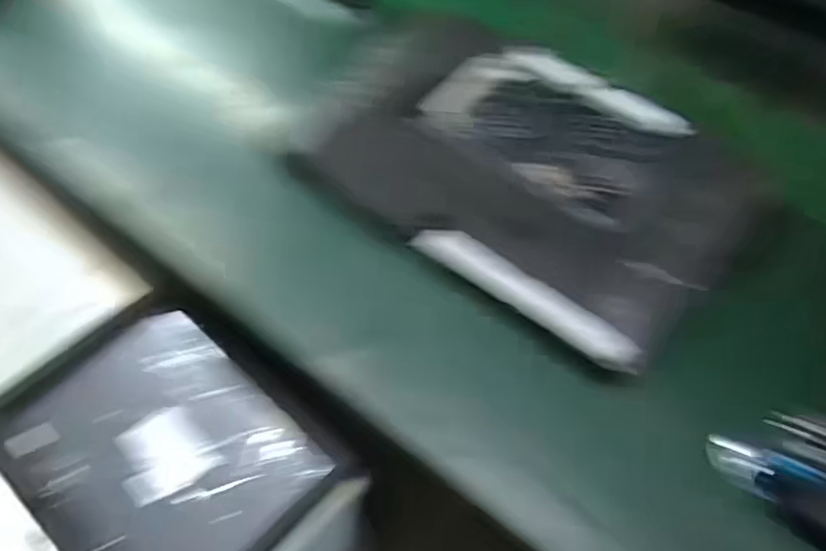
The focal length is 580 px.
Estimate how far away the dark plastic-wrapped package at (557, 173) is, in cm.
52.0
